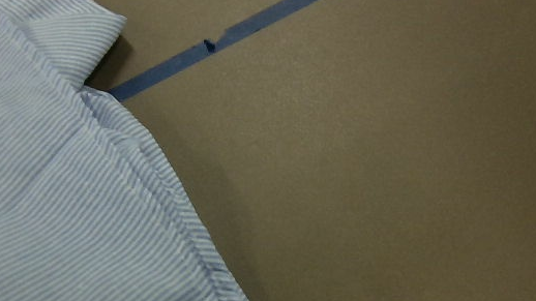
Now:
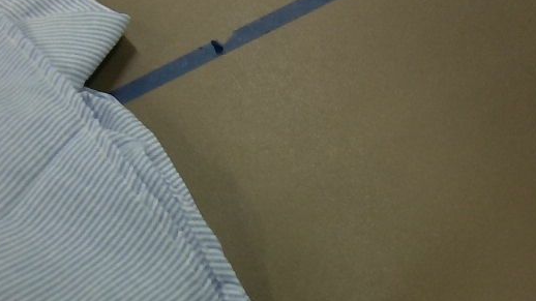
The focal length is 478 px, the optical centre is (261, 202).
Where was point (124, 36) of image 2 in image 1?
[121, 36]
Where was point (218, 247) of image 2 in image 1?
[208, 237]
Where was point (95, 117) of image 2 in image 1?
[94, 116]
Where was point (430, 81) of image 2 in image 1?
[412, 77]
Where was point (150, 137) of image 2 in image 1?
[145, 133]
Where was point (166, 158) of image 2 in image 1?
[160, 154]
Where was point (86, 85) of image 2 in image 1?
[86, 84]
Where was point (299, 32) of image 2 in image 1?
[287, 30]
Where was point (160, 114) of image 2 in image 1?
[156, 111]
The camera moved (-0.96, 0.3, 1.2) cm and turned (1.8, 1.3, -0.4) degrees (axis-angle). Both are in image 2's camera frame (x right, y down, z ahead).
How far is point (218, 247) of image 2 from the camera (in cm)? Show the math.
In image 1: (208, 237)
Lens distortion: small
Corrected for the turn = (208, 237) rotated by (-1.8, -1.3, 0.4) degrees = (197, 252)
Disparity in x = 197 - 218 = -21 px
Pixels from centre = 197 - 261 = -64 px
Depth = (focal length * move right - pixels from centre * move ahead) / disparity = (478 * (-0.96) - (-64) * 1.2) / (-21) = (-458.88 - (-76.8)) / (-21) = -382.08 / (-21) = 18.2 cm
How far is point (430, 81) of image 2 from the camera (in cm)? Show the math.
In image 1: (412, 77)
Lens distortion: small
Corrected for the turn = (412, 77) rotated by (-1.8, -1.3, 0.4) degrees = (400, 95)
Disparity in x = 400 - 430 = -30 px
Pixels from centre = 400 - 261 = 139 px
Depth = (focal length * move right - pixels from centre * move ahead) / disparity = (478 * (-0.96) - 139 * 1.2) / (-30) = (-458.88 - 166.8) / (-30) = -625.68 / (-30) = 20.9 cm
